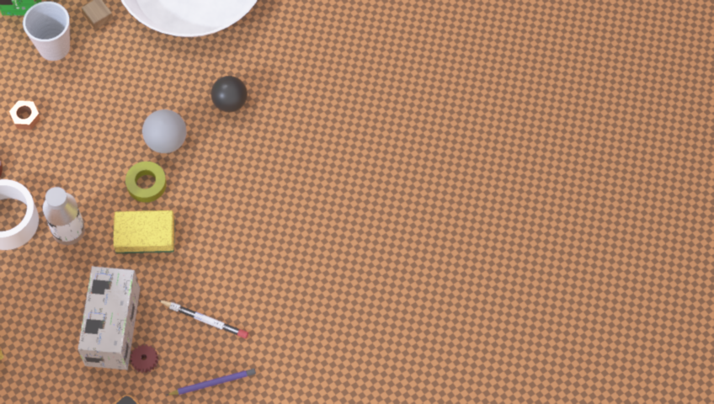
(1) Give me the range from the camera to the block at column 97, row 13. Measure in meters. Number only.
Solution: 2.70
(2) Depth to the pencil at column 205, row 319, please. Measure in meters. Number only.
Solution: 2.50
(3) distance camera the ball at column 164, row 131
Measure in meters. Number only.
Solution: 2.57
(4) Estimate how far from the lens the box at column 109, row 318 is. Measure in meters. Number only.
Solution: 2.43
(5) What's the camera depth reading for pixel column 454, row 77 in meters? Number only.
Solution: 2.68
